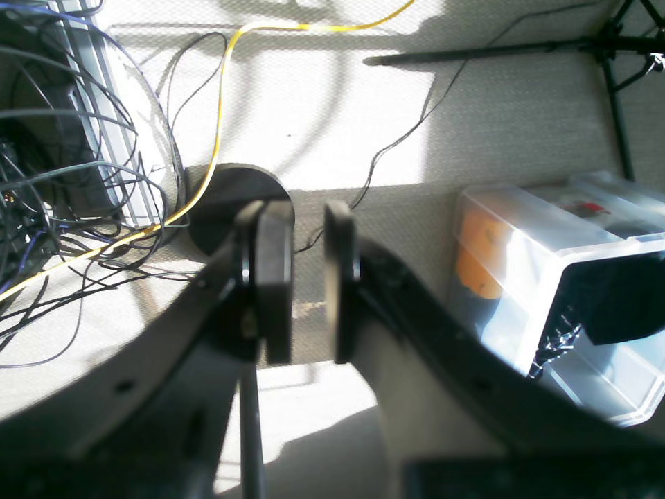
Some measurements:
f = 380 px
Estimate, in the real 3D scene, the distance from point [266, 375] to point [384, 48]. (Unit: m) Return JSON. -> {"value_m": 0.843}
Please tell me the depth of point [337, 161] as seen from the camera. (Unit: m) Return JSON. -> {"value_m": 0.787}
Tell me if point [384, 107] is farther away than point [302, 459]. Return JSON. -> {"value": false}
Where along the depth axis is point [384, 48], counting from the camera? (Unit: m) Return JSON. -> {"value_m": 0.701}
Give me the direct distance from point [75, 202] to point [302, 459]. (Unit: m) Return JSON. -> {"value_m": 1.061}
